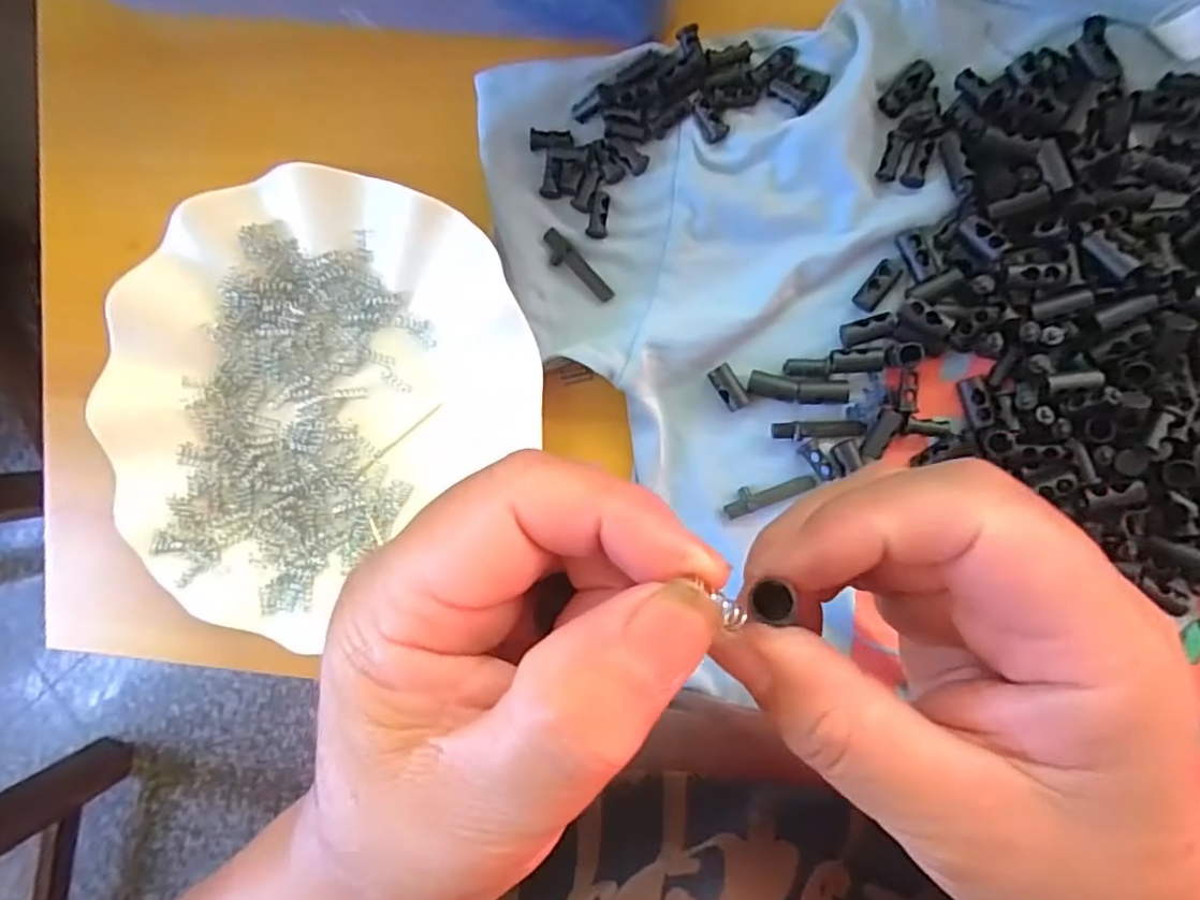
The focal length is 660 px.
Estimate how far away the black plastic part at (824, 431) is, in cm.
24.6
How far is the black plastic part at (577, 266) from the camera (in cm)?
25.9
